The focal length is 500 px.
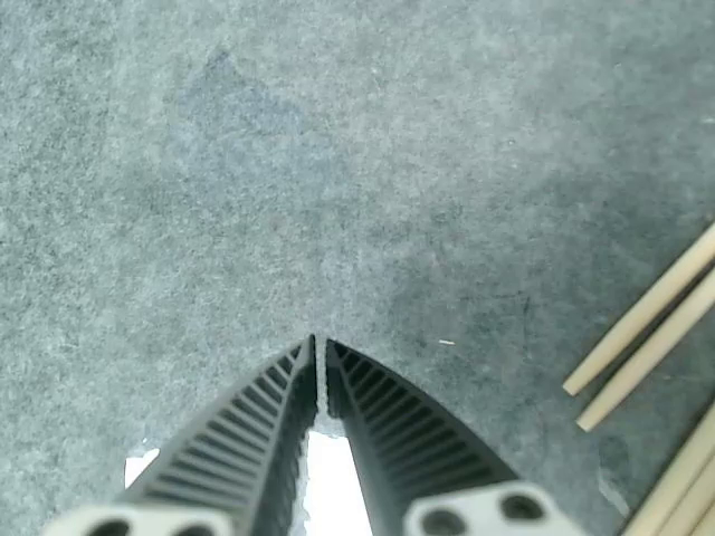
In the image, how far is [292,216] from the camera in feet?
0.569

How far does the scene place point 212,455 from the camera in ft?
0.286

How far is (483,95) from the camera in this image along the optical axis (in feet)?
0.526

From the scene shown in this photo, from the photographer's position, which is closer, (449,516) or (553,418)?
(449,516)

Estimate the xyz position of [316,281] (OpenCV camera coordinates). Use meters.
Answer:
(-0.013, 0.004, 0.169)

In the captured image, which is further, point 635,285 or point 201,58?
point 201,58

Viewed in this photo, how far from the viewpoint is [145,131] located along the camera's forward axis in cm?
19.2

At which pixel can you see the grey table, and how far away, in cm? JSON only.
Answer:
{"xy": [336, 134], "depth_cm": 17.2}

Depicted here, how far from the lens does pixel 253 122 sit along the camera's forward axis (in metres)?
0.181

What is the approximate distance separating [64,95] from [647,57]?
0.694 feet

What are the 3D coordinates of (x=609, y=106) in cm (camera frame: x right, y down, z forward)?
(7.5, -4.8, 15.0)

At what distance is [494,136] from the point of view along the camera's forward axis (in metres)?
0.158

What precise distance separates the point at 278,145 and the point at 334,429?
0.098 metres

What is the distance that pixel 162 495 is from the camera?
0.078 m

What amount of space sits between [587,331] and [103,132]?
0.187 meters

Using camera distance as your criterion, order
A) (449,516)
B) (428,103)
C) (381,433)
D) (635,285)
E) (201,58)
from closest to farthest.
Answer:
(449,516), (381,433), (635,285), (428,103), (201,58)

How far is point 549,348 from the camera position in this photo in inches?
5.82

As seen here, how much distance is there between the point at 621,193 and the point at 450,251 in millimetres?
51
